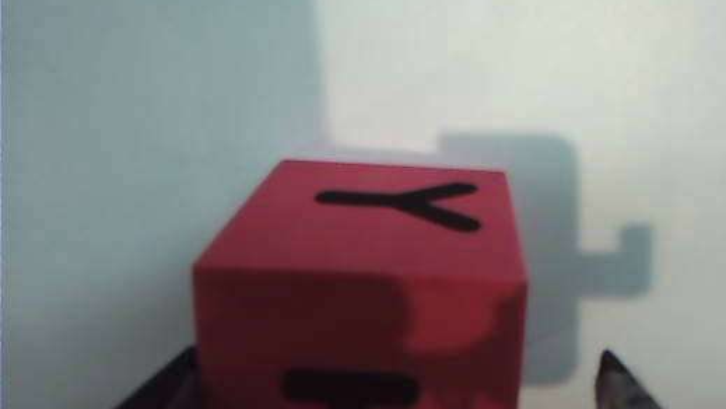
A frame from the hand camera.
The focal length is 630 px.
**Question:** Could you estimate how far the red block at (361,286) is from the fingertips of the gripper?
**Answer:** 17 mm.

